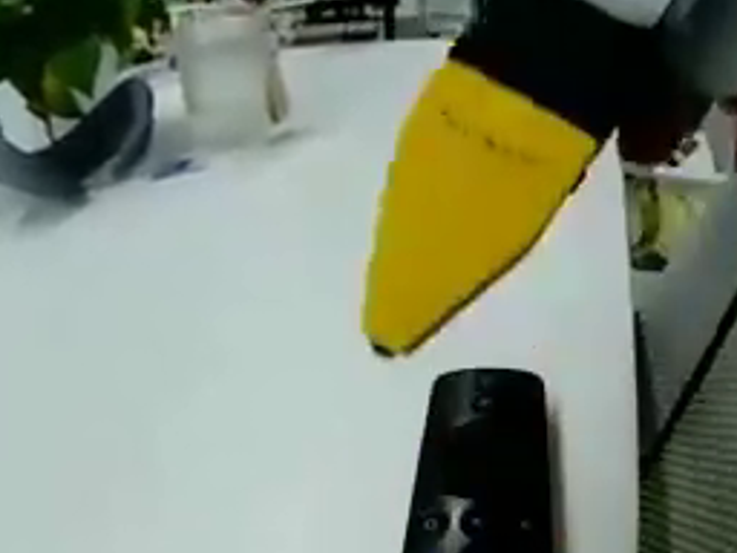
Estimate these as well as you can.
So how far away from us is the white tabletop near 10,522 in this picture?
It's 0.179 meters away.

camera to the spot at 237,528 distance pls
Close to 0.168 meters.

What's the depth of the spot at 231,99 in this frame?
Depth: 0.544 meters.

Camera distance of the spot at 254,200?
0.423 meters from the camera.

The spot at 479,185 vs the spot at 629,468: is the first one nearer the camera? True or false?
true

From this vantage point, how far off is the spot at 292,361?
Estimated at 0.242 meters.

